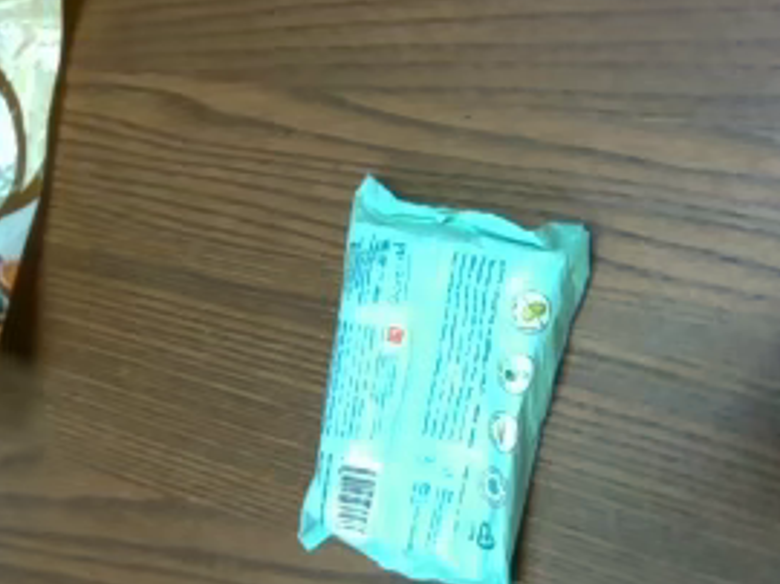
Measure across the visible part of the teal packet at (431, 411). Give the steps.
True size ~ 12.1 cm
Edge pixels: (396, 571), (476, 213)
Size in the image = sqrt((476 - 396)**2 + (571 - 213)**2) = 367 px
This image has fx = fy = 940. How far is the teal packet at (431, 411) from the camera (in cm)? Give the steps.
Depth = focal length * true size / size in the image = 940 * 12.1 / 367 = 31.0 cm
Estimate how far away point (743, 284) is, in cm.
27.5
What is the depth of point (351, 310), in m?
0.31
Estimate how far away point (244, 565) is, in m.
0.37
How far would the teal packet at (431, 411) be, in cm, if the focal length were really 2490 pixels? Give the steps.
Depth = focal length * true size / size in the image = 2490 * 12.1 / 367 = 82.1 cm
